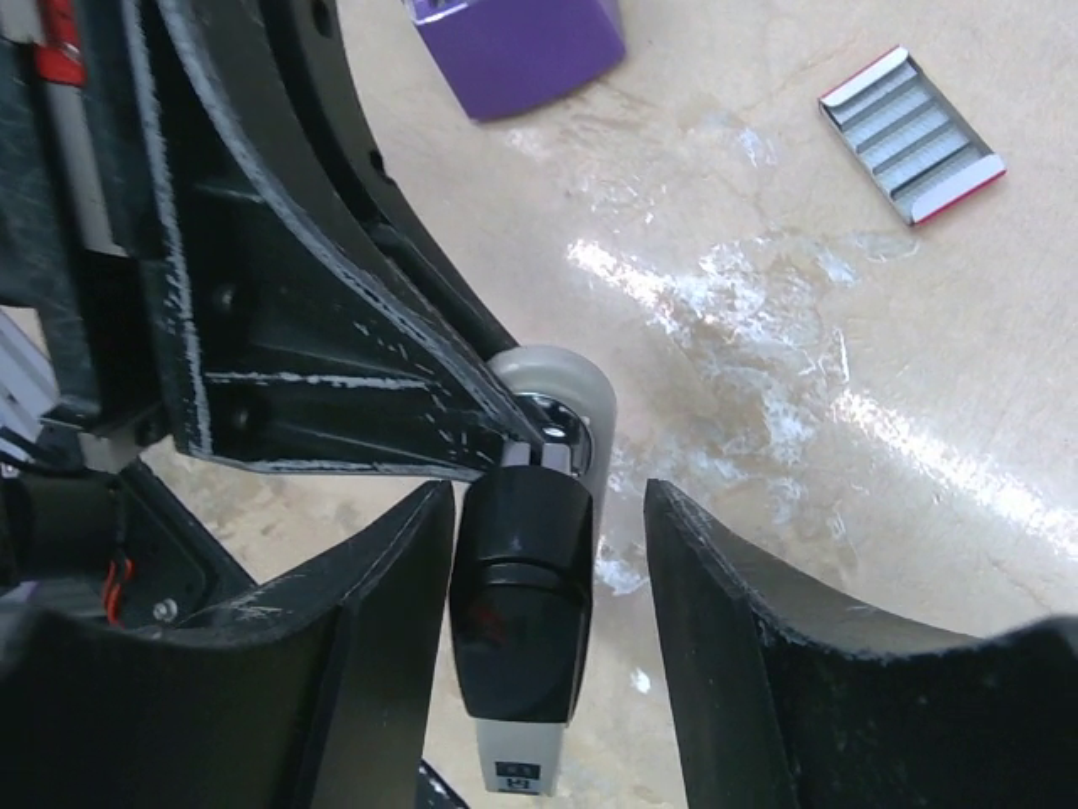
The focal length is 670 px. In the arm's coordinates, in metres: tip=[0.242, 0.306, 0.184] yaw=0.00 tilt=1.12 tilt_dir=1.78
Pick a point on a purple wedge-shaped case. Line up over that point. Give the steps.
Purple wedge-shaped case: pixel (511, 58)
Spot straight below the gripper: (546, 494)
Gap right in the picture ≈ -0.071 m
Gap up in the picture ≈ 0.225 m
Picture right, in the arm's axes = (cos(yaw), sin(yaw)) = (cos(0.00), sin(0.00)) = (1.000, 0.000)
Picture up, in the arm's axes = (-sin(yaw), cos(yaw)) = (0.000, 1.000)
Move = gap right · picture right + gap up · picture up = -0.071 · (1.000, 0.000) + 0.225 · (0.000, 1.000) = (-0.071, 0.225) m
Goal = tip + move = (0.242, 0.306) + (-0.071, 0.225) = (0.171, 0.531) m
Distance to move = √((-0.071)² + 0.225²) = 0.236 m
Lined up before moving (within 0.02 m)? 0.236 ≥ 0.02, so no
